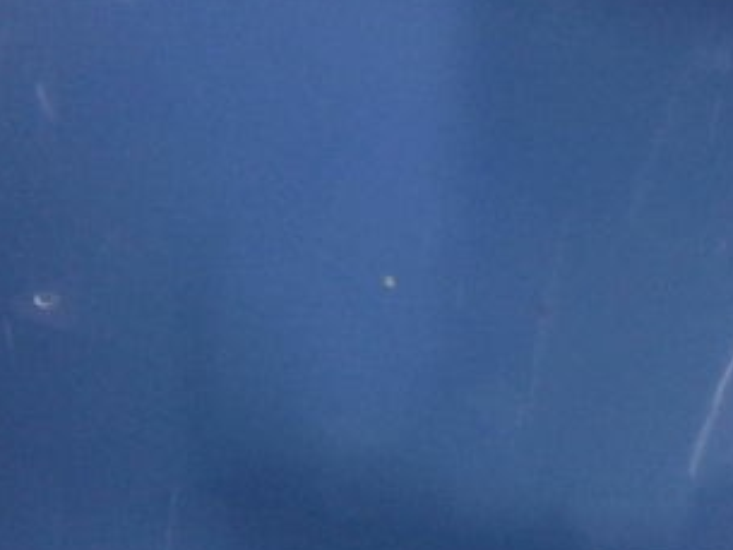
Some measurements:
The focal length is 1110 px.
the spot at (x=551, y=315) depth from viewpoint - 150 millimetres.
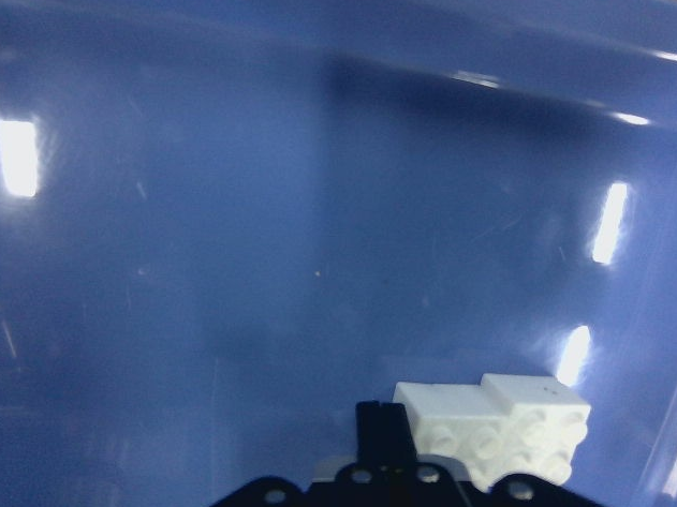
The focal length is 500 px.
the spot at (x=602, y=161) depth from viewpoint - 159 millimetres.
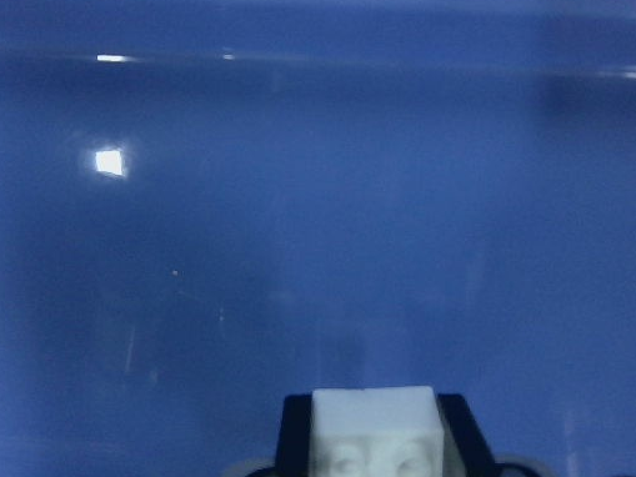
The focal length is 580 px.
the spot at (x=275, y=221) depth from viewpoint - 162 millimetres.
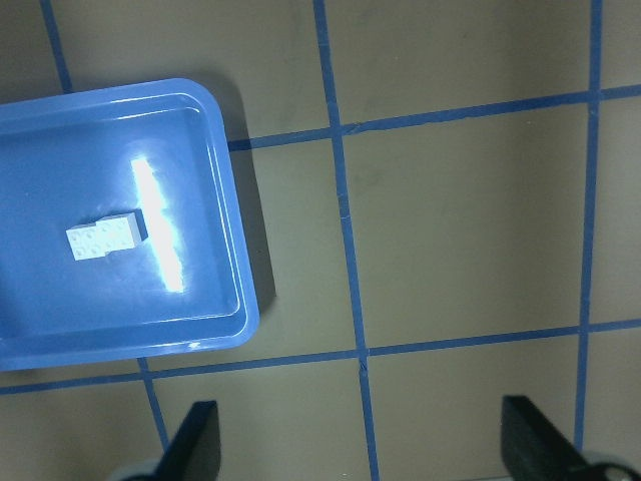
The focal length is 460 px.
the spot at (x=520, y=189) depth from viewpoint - 453 millimetres.
